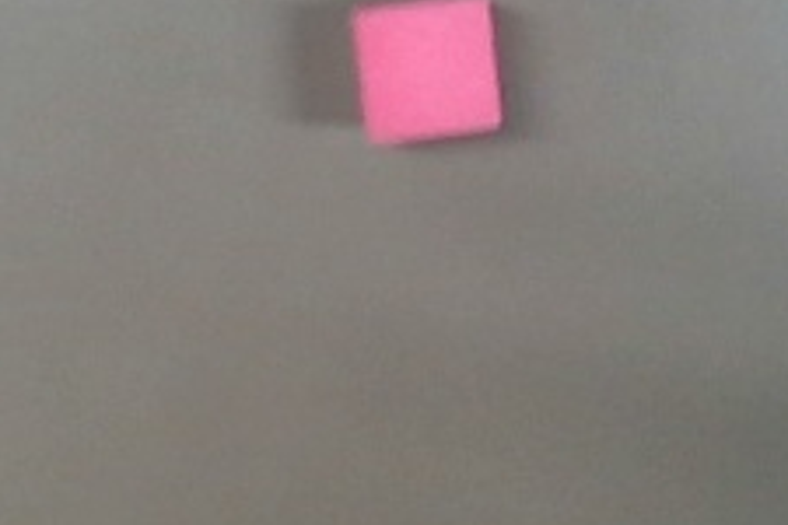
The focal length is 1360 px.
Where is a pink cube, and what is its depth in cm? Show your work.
Pixel: (422, 50)
Opposite edges: (358, 77), (494, 62)
Apparent span = √((494 − 358)² + (77 − 62)²) = 137 px
Actual span ≈ 6.1 cm
Depth = focal length × actual span ÷ apparent span = 1360 × 6.1 ÷ 137 = 60.6 cm
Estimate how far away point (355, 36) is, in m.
0.608
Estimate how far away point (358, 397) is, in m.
0.684
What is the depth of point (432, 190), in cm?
67.2
